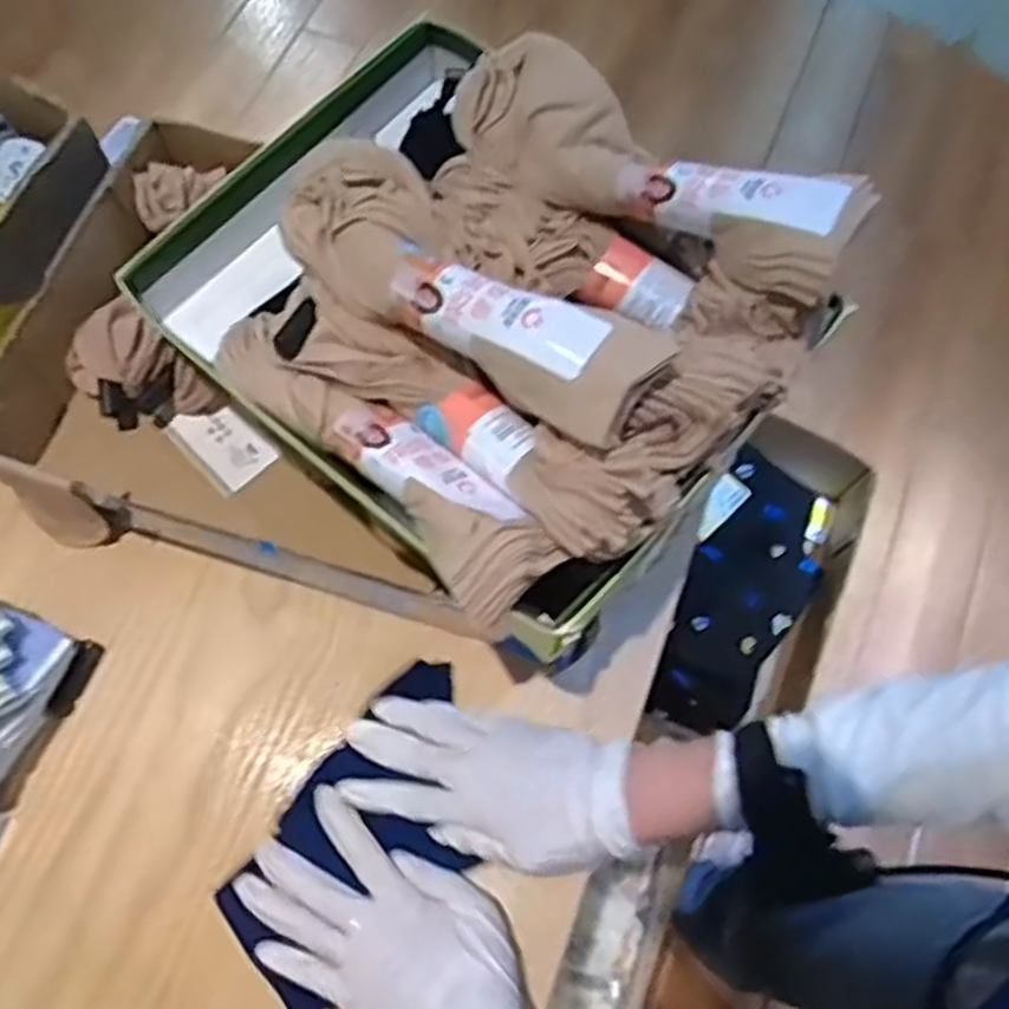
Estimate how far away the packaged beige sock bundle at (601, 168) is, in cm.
46.2
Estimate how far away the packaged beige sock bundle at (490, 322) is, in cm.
44.7
